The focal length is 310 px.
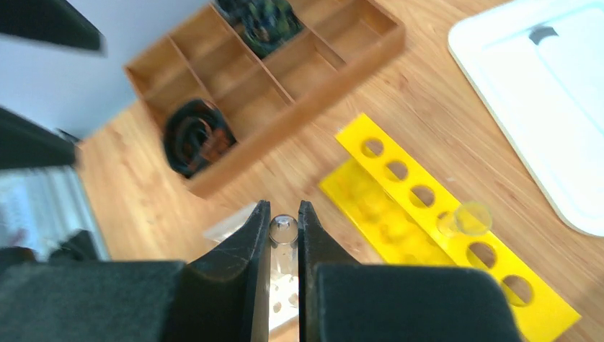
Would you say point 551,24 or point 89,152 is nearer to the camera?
point 551,24

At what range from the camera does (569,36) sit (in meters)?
0.38

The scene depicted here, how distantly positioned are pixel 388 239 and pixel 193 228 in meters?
0.25

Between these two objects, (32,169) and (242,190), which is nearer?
(32,169)

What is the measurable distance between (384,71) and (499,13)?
0.16 meters

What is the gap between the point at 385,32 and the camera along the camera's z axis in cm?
42.7

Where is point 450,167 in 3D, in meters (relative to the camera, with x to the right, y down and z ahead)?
(0.173, -0.005, 0.361)

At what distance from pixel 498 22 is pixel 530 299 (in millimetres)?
346

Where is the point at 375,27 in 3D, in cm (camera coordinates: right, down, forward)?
(10.6, -20.7, 44.2)

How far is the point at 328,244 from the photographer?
92mm

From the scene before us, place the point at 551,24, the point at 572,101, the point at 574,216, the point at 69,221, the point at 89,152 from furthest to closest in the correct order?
the point at 89,152 > the point at 69,221 > the point at 551,24 > the point at 572,101 > the point at 574,216

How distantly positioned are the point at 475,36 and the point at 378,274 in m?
0.47

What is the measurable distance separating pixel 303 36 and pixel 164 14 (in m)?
0.25

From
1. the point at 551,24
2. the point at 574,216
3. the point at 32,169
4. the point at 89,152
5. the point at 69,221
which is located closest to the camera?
the point at 32,169

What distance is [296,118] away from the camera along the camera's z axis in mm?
406

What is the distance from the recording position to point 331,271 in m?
0.04

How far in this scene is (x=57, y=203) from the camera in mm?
481

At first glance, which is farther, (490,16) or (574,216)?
(490,16)

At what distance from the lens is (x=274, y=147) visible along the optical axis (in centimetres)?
42.5

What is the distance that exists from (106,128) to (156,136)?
10.6cm

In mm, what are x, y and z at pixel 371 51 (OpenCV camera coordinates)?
(87, -150, 388)

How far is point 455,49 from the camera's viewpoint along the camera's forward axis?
39.8 cm

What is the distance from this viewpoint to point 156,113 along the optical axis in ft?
1.53
